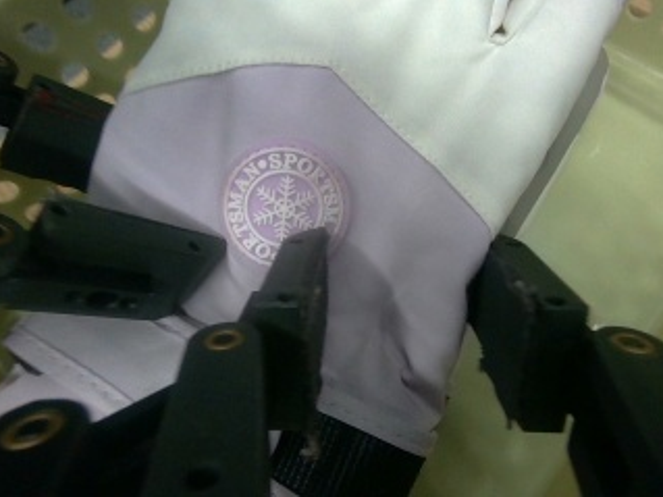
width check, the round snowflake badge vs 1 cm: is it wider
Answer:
yes
